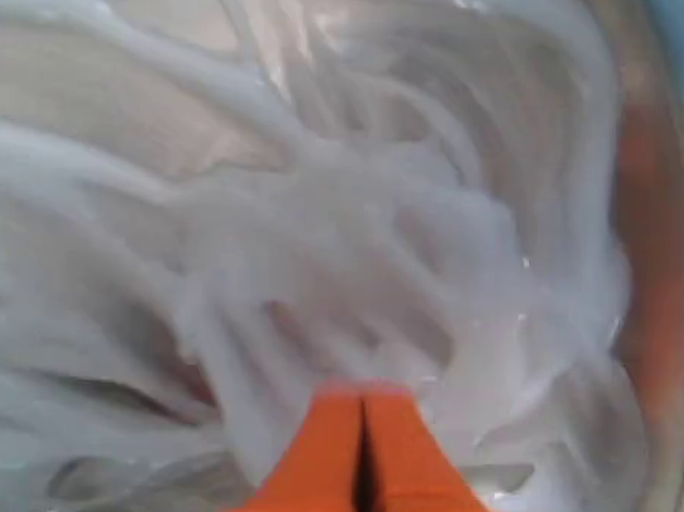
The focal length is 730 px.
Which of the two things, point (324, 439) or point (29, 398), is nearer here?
point (324, 439)

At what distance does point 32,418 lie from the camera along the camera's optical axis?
0.424ft

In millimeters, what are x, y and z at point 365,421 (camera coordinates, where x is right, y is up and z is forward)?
(3, -23, 103)

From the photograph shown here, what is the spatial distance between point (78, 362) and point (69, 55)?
0.170 feet

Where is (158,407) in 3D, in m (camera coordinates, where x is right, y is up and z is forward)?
(-0.033, -0.027, 0.134)

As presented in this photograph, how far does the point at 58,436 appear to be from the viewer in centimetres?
13.1

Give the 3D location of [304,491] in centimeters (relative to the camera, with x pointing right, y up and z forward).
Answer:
(-0.4, -2.7, 8.4)

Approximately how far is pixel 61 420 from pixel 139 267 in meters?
0.03

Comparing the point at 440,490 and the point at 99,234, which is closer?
the point at 440,490

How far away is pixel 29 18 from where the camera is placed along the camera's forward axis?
0.12 m

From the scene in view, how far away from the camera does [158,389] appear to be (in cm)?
13.3

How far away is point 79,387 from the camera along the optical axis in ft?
0.43

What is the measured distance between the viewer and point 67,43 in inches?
4.82

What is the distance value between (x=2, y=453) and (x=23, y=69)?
65 mm

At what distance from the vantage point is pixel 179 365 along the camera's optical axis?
5.24 inches

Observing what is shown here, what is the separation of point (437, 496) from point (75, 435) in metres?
0.07

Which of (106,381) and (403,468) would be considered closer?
(403,468)

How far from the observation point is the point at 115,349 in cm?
13.0

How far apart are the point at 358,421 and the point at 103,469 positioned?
56 mm

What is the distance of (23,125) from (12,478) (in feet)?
0.20

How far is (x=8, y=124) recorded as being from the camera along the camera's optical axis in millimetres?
122
